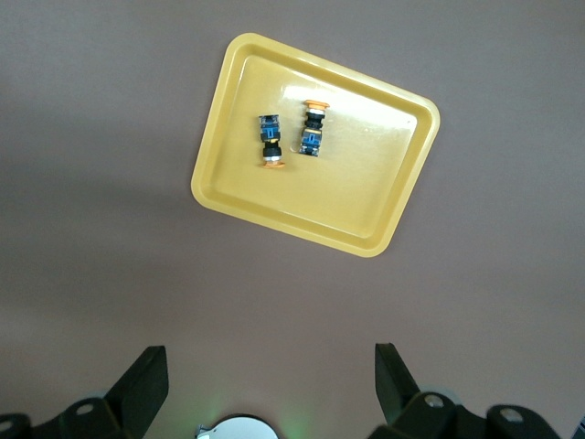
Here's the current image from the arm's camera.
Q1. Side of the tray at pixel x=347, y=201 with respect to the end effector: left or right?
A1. Going by the photo, right.

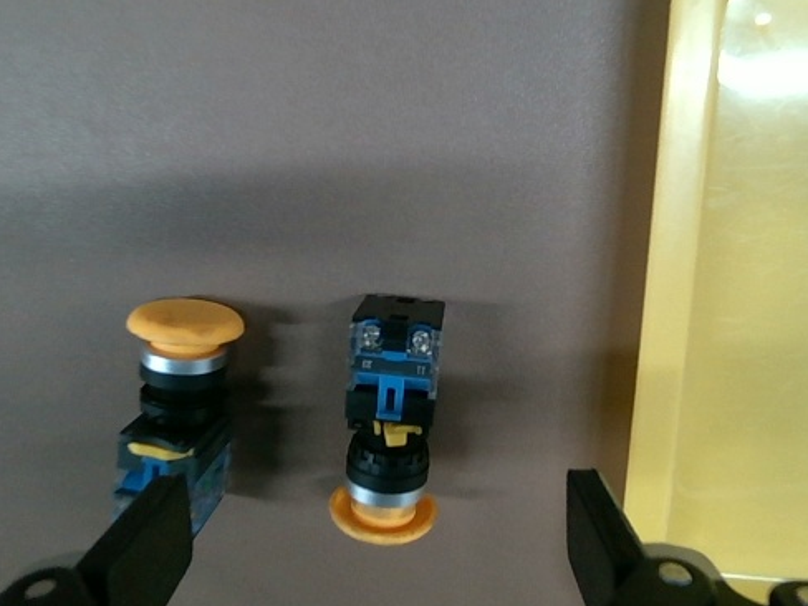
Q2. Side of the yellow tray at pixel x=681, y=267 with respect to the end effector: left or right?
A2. Going by the photo, right.

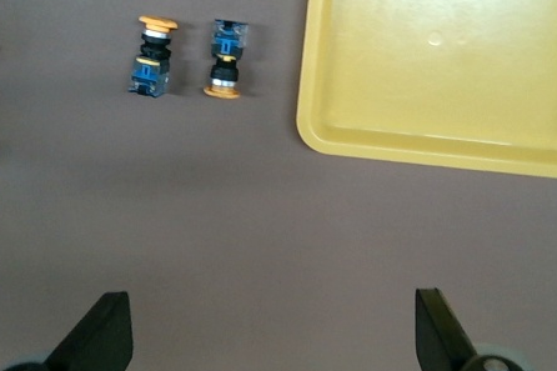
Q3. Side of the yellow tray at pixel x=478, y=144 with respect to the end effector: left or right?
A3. Going by the photo, right.

